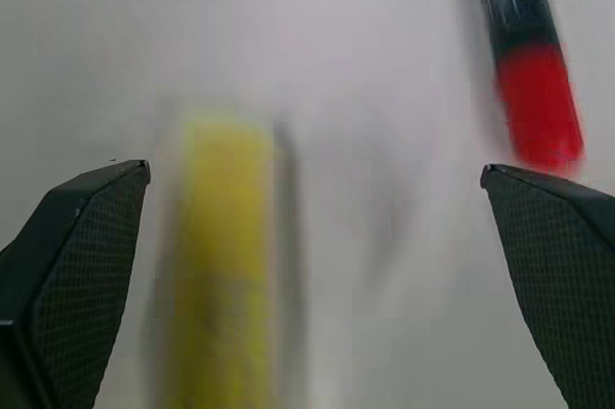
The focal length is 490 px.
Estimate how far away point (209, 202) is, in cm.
11.1
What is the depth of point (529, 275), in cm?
8.5
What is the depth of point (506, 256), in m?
0.093
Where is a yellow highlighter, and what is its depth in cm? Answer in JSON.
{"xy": [218, 263], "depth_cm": 10.5}
